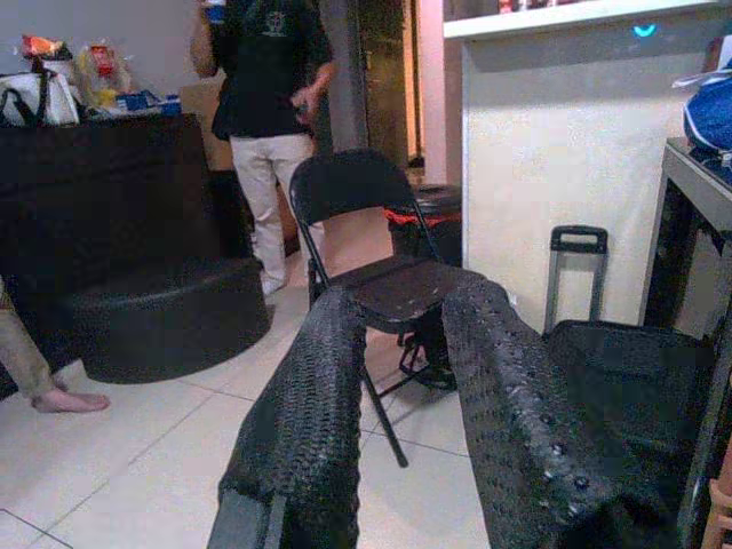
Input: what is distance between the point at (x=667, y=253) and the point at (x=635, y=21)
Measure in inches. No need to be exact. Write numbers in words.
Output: Twenty-two inches.
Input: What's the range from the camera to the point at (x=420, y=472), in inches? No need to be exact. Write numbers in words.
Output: Forty-two inches.
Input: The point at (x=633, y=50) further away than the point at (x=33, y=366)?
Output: No.
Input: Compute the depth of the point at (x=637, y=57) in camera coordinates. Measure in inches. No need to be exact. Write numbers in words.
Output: Forty-three inches.
